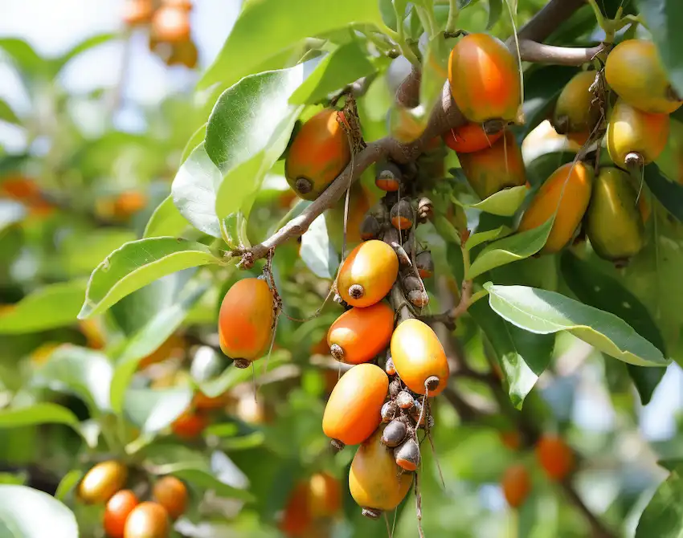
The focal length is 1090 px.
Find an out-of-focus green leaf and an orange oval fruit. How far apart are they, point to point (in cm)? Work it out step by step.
Out-of-focus green leaf: pixel (573, 321), depth ≈ 32.1 cm
Orange oval fruit: pixel (562, 201), depth ≈ 35.4 cm
Gap across the image ≈ 3.8 cm
Depth gap = 35.4 − 32.1 = 3.3 cm
Total distance = √(gap across the image² + depth gap²) = √(3.8² + 3.3²) = 5.0 cm
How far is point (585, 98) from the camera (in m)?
0.365
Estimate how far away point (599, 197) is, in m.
0.360
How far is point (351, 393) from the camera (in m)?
0.316
